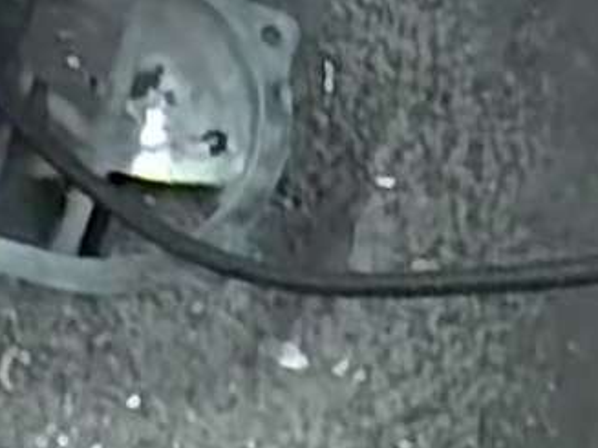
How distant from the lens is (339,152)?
0.372 m

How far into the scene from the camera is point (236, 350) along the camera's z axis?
340 millimetres

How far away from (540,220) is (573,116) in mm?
34

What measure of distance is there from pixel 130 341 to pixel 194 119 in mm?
58

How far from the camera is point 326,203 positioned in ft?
1.194

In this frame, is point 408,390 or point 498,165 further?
point 498,165

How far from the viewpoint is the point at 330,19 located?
40.0 cm

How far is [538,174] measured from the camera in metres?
0.364

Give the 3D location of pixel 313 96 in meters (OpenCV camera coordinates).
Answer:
(0.004, -0.034, 0.384)

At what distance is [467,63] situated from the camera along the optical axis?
0.388m

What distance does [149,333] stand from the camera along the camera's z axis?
1.125 ft

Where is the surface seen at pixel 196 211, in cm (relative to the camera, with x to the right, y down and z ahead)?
(-2.5, -0.3, 36.3)

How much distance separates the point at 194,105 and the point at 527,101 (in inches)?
3.44

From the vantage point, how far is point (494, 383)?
1.087 feet

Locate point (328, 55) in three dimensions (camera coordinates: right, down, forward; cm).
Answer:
(0.8, -4.5, 39.2)

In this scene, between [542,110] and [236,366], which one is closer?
[236,366]

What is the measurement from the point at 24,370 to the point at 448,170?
4.47 inches

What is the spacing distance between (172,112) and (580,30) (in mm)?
113

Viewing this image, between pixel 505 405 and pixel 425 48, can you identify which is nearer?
pixel 505 405

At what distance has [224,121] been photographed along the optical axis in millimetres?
357

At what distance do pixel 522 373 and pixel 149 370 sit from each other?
3.35 inches
